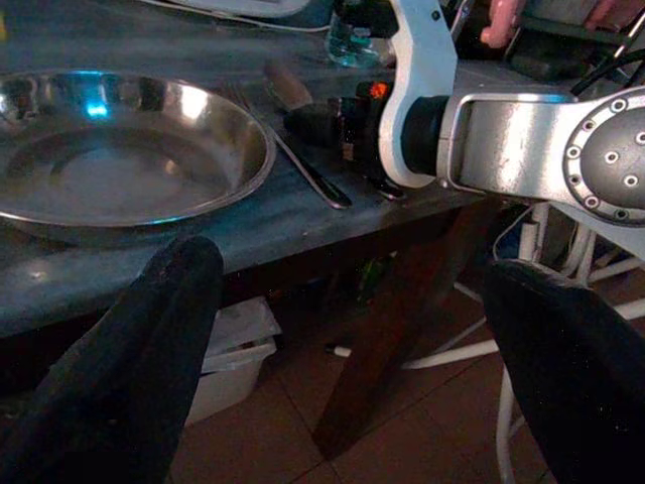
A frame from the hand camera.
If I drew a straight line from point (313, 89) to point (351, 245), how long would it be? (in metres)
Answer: 0.204 metres or so.
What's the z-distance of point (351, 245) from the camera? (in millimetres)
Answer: Depth: 250 millimetres.
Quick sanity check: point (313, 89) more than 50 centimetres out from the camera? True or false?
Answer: False
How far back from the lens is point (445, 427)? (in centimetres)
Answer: Point (445, 427) sits about 91.0 centimetres away.
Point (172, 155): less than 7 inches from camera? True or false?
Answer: False
